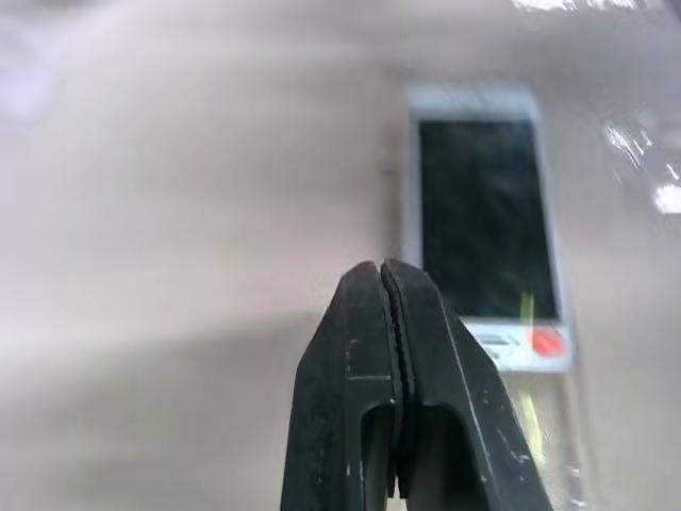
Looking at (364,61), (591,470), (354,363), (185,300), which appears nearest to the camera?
(354,363)

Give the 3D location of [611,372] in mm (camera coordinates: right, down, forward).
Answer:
(90, 38, 138)

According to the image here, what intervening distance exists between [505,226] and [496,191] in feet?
0.054

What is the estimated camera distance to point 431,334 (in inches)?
2.64

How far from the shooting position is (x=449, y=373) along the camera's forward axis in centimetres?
6.1

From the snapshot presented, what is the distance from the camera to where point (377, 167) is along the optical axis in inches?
6.99

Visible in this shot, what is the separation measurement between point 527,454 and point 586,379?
0.101 metres

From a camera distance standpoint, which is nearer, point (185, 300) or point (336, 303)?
point (336, 303)

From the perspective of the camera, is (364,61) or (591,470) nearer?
(591,470)

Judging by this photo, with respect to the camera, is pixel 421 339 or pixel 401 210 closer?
pixel 421 339

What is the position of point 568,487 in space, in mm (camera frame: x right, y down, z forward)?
(67, 68, 121)

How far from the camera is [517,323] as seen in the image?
0.144m

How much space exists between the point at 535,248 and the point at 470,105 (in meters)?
0.077

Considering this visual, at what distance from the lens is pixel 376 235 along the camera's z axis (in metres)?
0.162

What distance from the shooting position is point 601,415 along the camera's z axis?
131 millimetres

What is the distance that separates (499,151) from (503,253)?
5.0cm

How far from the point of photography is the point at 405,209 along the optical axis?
0.544ft

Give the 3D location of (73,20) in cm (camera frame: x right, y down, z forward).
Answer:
(-15.0, -13.3, 23.2)

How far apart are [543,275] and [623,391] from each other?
0.147 ft

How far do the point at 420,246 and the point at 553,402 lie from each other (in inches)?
2.67

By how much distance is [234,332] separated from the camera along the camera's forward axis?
0.144 metres

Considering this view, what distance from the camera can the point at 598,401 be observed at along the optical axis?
0.133 metres

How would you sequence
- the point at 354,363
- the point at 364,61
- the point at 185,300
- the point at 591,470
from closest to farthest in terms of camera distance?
the point at 354,363 < the point at 591,470 < the point at 185,300 < the point at 364,61
